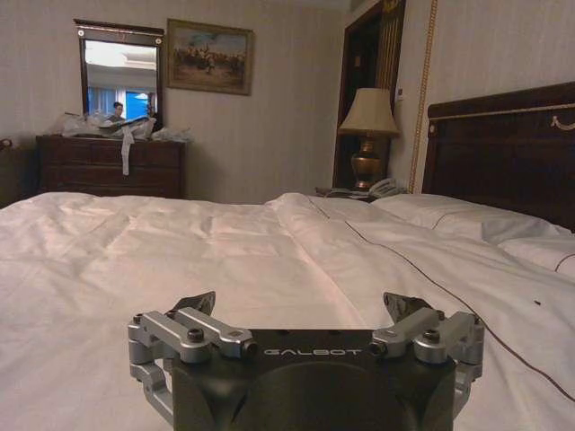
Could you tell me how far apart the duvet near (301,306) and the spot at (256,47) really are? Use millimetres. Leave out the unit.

3472

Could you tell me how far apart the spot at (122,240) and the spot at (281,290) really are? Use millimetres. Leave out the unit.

558

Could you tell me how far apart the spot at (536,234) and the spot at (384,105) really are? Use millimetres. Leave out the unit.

1436

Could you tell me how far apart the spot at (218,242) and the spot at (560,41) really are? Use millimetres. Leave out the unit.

1578

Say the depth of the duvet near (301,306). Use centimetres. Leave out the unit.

66.6

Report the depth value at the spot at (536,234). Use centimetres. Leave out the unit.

132.1

